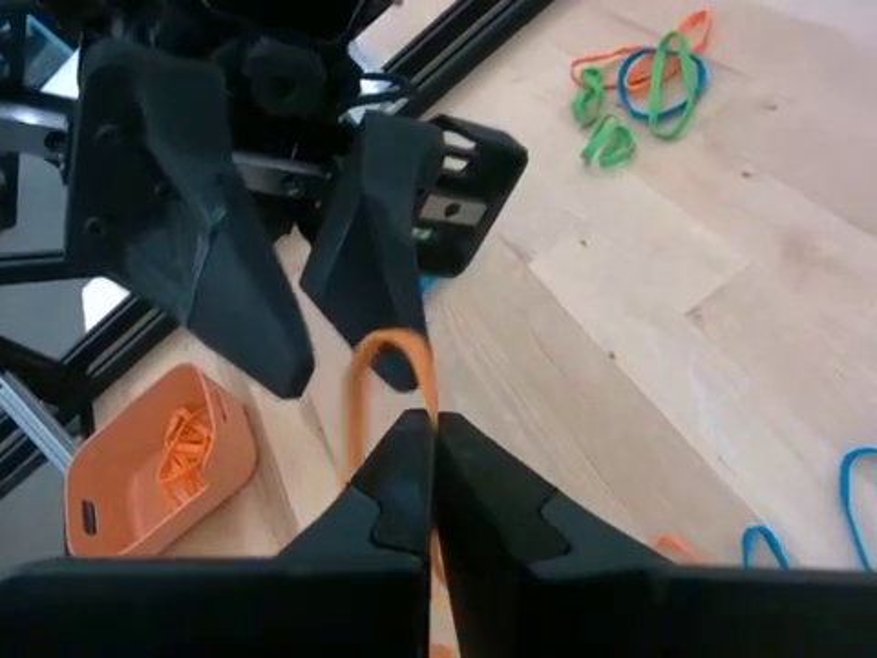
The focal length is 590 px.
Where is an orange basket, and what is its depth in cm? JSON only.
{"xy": [163, 465], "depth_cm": 49.2}
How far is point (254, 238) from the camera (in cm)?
12.2
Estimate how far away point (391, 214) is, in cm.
15.1
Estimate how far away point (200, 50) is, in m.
0.154
